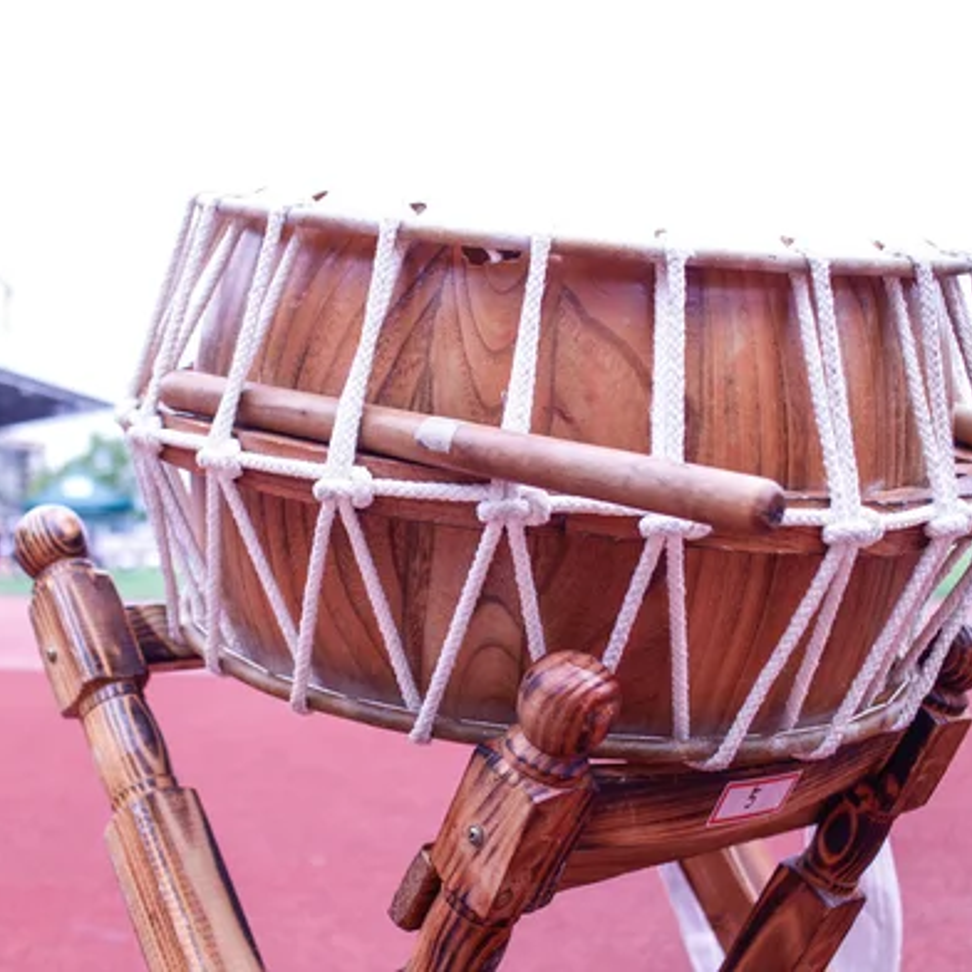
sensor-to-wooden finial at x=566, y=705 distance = 107.6 cm
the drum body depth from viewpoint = 113.7 cm
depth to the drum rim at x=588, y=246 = 110.1 cm
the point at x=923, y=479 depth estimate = 120.5 cm
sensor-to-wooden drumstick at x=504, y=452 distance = 105.9 cm
